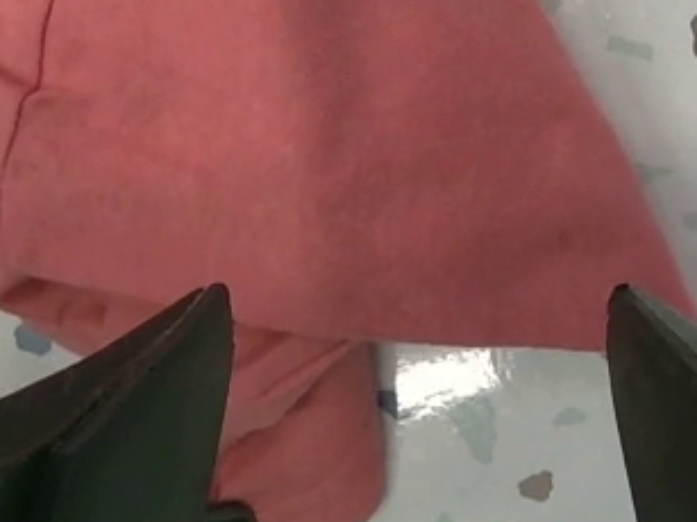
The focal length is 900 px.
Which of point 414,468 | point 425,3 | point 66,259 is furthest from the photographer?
point 414,468

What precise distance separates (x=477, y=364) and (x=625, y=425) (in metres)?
0.10

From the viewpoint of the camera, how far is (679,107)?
199 mm

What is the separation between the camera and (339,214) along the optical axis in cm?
18.8

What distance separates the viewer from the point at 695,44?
7.65 inches

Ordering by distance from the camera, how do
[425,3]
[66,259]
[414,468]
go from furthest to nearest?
[414,468] > [66,259] > [425,3]

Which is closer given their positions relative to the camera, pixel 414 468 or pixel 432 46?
pixel 432 46

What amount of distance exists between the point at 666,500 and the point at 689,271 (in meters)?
0.11

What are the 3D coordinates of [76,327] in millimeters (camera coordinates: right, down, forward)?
(-71, 17, 242)

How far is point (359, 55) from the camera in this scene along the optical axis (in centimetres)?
18.1

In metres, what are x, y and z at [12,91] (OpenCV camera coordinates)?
(-0.075, -0.038, 0.204)

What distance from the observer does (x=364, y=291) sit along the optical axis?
19.3 centimetres

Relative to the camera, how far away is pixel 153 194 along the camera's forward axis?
19.9cm

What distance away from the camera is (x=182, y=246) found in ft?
0.66

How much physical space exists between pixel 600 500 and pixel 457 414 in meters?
0.04

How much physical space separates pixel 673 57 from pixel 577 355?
0.250 ft

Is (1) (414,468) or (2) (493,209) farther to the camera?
(1) (414,468)

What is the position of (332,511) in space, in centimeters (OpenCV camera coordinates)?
(-0.4, 6.8, 25.0)

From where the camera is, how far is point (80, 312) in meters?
0.24

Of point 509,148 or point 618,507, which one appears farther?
point 618,507

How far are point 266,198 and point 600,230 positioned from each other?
2.86 inches

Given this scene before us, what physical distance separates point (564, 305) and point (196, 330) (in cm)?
9.7

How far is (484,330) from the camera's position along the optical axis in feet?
0.65
